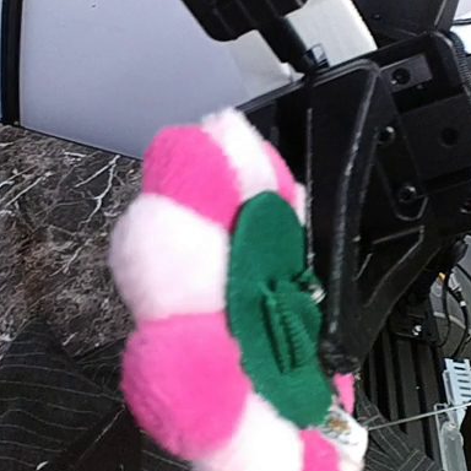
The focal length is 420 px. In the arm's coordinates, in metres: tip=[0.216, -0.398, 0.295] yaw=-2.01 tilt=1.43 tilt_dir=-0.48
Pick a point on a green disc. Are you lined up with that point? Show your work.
Green disc: pixel (272, 301)
Where the gripper would land if lowered straight down: (295, 435)
Error right in the image ≈ -0.016 m
Error up in the image ≈ -0.005 m (measured parallel to the ground, though from here the point appears above the landing spot)
Image right, in the arm's axes = (cos(yaw), sin(yaw)) = (cos(-2.01), sin(-2.01)) = (-0.425, -0.905)
Image up, in the arm's axes = (-sin(yaw), cos(yaw)) = (0.905, -0.425)
Move = error right × image right + error up × image up = -0.016 × (-0.425, -0.905) + (-0.005) × (0.905, -0.425) = (0.002, 0.017) m
New position = tip + move = (0.216, -0.398) + (0.002, 0.017) = (0.218, -0.381) m
Length of the move = √(0.002² + 0.017²) = 0.017 m
Lined up (within 0.02 m)? 0.017 < 0.02, so yes
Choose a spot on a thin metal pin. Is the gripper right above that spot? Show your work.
Thin metal pin: pixel (439, 412)
Where the gripper would land if lowered straight down: (295, 435)
Error right in the image ≈ 0.243 m
Error up in the image ≈ 0.186 m
Image right, in the arm's axes = (cos(yaw), sin(yaw)) = (cos(-2.01), sin(-2.01)) = (-0.425, -0.905)
Image up, in the arm's axes = (-sin(yaw), cos(yaw)) = (0.905, -0.425)
Move = error right × image right + error up × image up = 0.243 × (-0.425, -0.905) + 0.186 × (0.905, -0.425) = (0.065, -0.299) m
New position = tip + move = (0.216, -0.398) + (0.065, -0.299) = (0.281, -0.697) m
Length of the move = √(0.065² + (-0.299)²) = 0.306 m
Lined up (within 0.02 m)? 0.306 ≥ 0.02, so no
